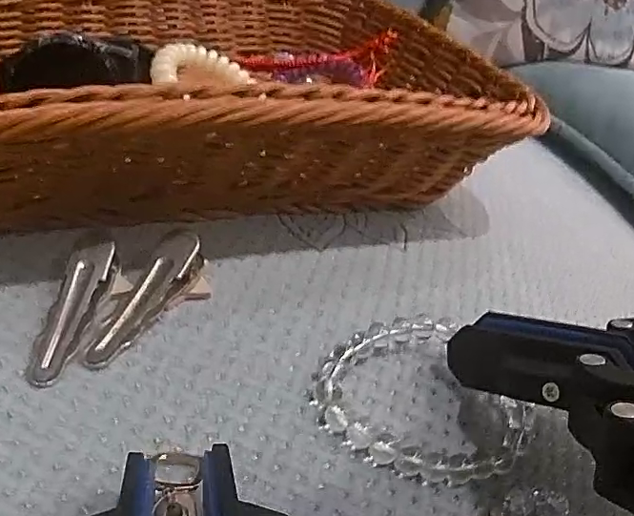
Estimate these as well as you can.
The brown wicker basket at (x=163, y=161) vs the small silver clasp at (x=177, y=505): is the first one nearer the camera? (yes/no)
no
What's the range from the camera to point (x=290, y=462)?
roughly 14.3 centimeters
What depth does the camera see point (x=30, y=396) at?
roughly 13.7 centimeters
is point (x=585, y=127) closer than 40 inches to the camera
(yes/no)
yes
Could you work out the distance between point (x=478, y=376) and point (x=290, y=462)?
roughly 6.2 centimeters
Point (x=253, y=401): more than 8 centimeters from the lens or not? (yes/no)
yes
